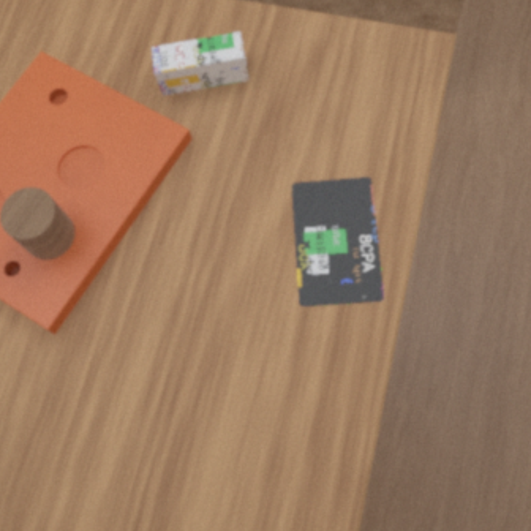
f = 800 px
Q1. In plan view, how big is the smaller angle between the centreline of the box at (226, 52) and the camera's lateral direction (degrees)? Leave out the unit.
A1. 8

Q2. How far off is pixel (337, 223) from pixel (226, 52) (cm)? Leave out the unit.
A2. 13.9

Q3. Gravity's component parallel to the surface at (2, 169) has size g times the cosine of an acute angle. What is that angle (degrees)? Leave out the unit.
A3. 90

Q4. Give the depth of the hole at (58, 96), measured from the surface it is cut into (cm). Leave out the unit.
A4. 0.9

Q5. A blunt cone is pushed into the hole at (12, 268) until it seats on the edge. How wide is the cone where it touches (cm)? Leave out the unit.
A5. 1.1

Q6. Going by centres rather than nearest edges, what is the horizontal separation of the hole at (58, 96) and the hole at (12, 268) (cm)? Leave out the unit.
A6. 12.8

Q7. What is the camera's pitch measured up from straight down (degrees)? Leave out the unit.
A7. 18

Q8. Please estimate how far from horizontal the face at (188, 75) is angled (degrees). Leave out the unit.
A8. 88

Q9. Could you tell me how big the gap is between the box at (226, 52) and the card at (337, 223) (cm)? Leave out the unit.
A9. 8.7

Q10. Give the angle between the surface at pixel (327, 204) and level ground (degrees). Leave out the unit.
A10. 0

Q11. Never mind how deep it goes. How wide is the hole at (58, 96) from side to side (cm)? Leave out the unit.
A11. 1.4

